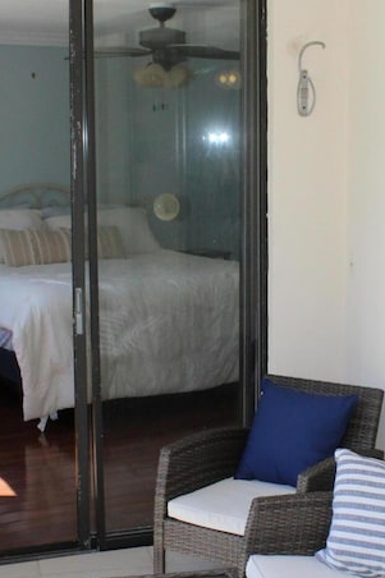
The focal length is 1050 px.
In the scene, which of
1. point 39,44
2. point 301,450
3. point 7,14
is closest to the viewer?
point 301,450

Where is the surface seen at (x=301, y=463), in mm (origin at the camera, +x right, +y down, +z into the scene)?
(398, 638, 3798)

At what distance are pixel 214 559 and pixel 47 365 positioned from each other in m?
2.32

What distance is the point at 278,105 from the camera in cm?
428

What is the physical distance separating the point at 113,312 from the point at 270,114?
1039 millimetres

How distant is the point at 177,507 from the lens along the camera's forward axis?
3.74 m

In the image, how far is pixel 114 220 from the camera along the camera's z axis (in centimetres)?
426

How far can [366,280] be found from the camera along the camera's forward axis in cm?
423

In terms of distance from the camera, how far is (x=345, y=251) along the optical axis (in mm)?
4410

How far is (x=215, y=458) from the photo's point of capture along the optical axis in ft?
12.9

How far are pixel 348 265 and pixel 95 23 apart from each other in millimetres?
1428

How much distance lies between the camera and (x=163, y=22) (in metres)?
4.26

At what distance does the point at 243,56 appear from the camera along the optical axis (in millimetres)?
4319

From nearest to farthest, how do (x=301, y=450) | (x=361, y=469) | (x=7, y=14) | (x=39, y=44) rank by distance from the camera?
(x=361, y=469) → (x=301, y=450) → (x=7, y=14) → (x=39, y=44)

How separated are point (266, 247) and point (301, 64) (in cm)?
76

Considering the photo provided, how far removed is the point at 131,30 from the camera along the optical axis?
421cm

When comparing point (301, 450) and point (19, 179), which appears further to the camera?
point (19, 179)

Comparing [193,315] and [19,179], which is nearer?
[193,315]

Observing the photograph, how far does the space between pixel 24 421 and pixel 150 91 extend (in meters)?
2.61

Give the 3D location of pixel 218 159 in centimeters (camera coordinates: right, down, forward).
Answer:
(11, -54, 436)

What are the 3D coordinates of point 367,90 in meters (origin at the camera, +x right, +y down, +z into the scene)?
(0.70, -0.79, 4.14)

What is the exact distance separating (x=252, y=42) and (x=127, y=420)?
5.40ft

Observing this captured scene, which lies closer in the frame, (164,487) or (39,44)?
(164,487)
